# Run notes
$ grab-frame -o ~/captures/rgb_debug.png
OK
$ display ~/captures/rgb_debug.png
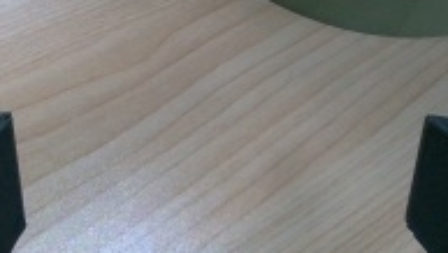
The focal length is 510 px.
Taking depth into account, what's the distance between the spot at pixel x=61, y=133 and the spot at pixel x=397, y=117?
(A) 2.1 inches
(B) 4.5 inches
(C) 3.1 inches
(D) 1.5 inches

(B) 4.5 inches

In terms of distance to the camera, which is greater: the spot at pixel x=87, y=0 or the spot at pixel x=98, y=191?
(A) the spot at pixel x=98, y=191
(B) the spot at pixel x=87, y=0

(B) the spot at pixel x=87, y=0

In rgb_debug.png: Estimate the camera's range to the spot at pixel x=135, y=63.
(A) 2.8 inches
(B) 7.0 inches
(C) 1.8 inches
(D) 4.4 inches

(B) 7.0 inches

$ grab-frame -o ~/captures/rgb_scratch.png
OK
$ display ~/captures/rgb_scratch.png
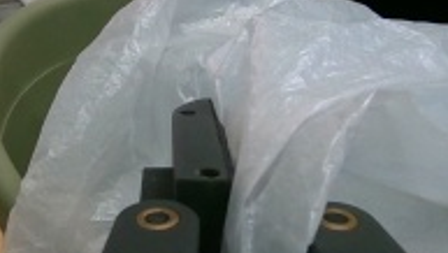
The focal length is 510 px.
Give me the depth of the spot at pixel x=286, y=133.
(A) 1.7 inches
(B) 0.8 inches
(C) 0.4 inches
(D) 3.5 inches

(D) 3.5 inches

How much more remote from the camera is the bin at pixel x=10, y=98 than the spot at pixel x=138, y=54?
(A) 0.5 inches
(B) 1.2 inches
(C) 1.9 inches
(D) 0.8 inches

(C) 1.9 inches

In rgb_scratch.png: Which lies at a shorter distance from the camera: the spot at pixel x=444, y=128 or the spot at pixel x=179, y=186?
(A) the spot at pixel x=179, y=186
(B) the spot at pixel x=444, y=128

(A) the spot at pixel x=179, y=186

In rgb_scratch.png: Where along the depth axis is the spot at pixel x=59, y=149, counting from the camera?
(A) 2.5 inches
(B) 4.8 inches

(B) 4.8 inches

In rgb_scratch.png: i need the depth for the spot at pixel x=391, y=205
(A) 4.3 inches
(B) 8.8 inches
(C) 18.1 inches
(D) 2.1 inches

(A) 4.3 inches

